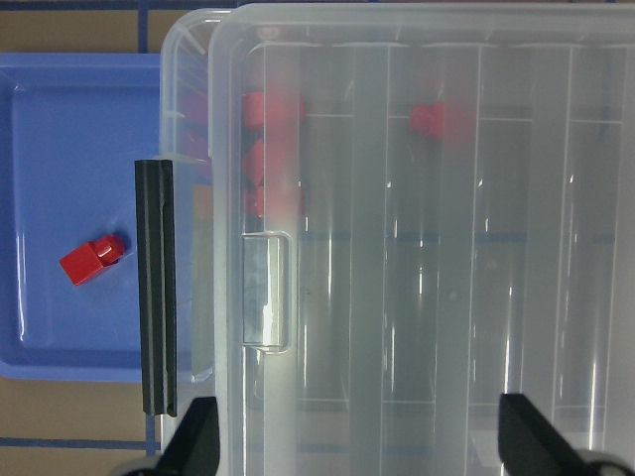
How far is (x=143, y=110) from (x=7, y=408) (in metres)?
0.36

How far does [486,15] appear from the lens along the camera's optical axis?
27.1 centimetres

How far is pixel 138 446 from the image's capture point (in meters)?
0.51

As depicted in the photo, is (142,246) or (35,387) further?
(35,387)

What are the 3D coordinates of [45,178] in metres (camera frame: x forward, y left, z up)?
(0.485, 0.291, 0.065)

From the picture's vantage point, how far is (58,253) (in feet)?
1.61

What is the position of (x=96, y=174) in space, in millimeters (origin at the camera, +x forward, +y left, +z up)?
(485, 235, 69)

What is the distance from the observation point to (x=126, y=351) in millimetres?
497

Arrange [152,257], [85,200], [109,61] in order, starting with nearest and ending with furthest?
[152,257]
[109,61]
[85,200]

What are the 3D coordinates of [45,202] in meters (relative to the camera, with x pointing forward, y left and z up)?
(0.488, 0.292, 0.039)

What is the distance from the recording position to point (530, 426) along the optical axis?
0.12 m

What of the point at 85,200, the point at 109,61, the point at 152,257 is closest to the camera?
the point at 152,257

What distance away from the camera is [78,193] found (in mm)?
487

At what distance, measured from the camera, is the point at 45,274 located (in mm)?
494

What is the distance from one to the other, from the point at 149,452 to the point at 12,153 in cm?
35.4

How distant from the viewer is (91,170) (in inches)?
19.06

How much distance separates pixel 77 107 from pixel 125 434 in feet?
1.17

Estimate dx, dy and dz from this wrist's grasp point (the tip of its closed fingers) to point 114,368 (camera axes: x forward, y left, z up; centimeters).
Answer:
(31.8, 22.6, -7.6)

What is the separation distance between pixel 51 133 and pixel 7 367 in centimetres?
24.8

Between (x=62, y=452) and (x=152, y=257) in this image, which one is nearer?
(x=152, y=257)

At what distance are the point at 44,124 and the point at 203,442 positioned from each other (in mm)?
470

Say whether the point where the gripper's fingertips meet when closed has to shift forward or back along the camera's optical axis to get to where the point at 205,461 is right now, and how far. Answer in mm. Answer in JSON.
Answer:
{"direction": "back", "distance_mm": 29}

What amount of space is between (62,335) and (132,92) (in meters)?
0.27

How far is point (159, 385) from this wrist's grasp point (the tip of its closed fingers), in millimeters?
197

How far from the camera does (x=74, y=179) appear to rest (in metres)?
0.48

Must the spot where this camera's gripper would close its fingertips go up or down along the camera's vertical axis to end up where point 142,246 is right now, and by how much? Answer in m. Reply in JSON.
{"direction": "up", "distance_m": 0.053}

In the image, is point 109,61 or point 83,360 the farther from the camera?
point 83,360
